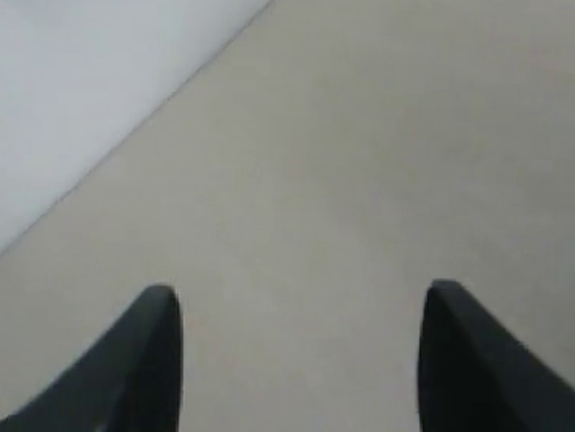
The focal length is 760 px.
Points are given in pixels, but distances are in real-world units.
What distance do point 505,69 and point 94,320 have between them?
1.503 ft

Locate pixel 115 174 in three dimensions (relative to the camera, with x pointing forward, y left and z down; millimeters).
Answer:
(898, 200, -48)

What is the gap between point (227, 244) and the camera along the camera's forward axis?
73.3 cm

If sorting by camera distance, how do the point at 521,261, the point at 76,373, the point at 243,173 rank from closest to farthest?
the point at 76,373, the point at 521,261, the point at 243,173

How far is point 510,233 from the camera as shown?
1.930ft

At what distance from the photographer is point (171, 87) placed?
0.940 m

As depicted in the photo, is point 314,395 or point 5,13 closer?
point 314,395

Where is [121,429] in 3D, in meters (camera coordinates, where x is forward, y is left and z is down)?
(0.088, 0.018, 0.023)

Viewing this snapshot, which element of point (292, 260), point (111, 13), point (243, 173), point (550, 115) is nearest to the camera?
point (550, 115)

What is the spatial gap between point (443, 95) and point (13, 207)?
510 mm

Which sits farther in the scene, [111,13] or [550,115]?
[111,13]

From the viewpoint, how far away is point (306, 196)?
720mm

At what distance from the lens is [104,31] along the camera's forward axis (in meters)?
0.862

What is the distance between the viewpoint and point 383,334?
0.592m

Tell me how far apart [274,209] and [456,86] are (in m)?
0.208

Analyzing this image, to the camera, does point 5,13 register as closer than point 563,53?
No

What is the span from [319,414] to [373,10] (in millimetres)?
467

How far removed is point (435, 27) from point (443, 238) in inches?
10.53

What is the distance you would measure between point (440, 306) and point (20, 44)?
797 millimetres

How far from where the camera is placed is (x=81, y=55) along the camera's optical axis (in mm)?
860

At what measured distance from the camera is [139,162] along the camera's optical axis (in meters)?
0.889

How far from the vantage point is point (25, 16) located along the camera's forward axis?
80.8 cm

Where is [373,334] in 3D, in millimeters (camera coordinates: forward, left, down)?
(596, -66, 90)
